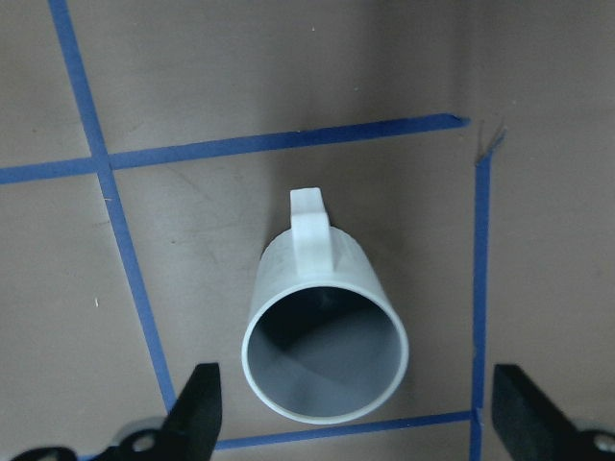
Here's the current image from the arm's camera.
- viewer distance to point (x=403, y=331): 22.3 centimeters
- closer one (point (x=54, y=399), point (x=104, y=117)): point (x=104, y=117)
- point (x=85, y=210) depth value: 29.1 centimeters
- measured depth of point (x=324, y=171): 28.8 centimeters
